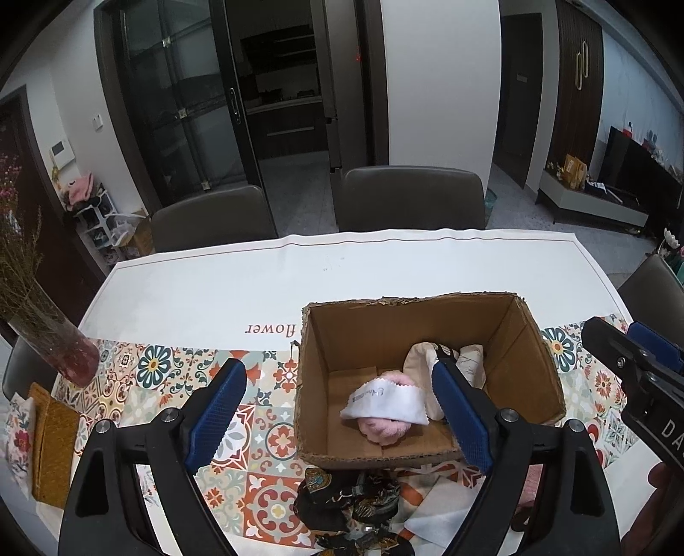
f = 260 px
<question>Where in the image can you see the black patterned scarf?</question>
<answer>346,501</answer>
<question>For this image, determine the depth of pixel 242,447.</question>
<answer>~11.8 in</answer>
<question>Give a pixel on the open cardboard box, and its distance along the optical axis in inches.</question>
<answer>530,342, 8.6 in</answer>
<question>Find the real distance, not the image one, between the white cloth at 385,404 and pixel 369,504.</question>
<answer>~4.6 in</answer>
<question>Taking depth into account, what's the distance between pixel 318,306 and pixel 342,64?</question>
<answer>~55.1 in</answer>
